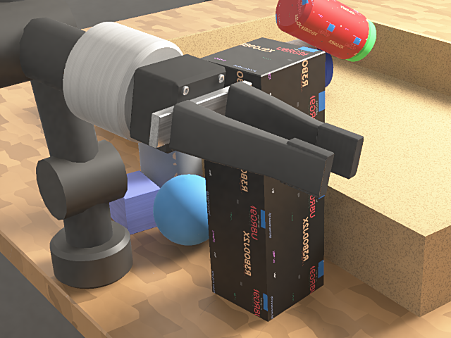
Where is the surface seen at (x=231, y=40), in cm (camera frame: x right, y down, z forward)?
(0.9, -18.9, 119.0)

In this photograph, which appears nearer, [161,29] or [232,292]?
[232,292]

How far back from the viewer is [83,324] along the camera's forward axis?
68.6 cm

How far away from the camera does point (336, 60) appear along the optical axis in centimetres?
124.4

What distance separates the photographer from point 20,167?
94.9cm

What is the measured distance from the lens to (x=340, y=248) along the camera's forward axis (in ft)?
2.348

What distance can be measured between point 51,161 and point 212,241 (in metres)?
0.149

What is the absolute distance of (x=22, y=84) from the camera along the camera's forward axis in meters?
1.222

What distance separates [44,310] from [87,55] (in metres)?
1.433

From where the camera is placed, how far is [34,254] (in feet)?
2.518

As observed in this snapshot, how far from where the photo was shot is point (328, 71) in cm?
108.3

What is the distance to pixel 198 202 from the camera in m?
0.733

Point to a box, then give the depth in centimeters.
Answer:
(262, 210), 61.1 centimeters

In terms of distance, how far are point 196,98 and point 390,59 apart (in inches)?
29.57

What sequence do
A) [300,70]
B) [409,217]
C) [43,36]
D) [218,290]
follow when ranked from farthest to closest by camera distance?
[409,217] → [218,290] → [300,70] → [43,36]

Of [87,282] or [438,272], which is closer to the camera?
[438,272]

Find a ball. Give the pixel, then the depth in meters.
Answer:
[182, 210], 0.730 meters

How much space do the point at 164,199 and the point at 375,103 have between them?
43.4cm

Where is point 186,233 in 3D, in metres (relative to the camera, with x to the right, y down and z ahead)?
(-0.036, 0.059, 0.737)
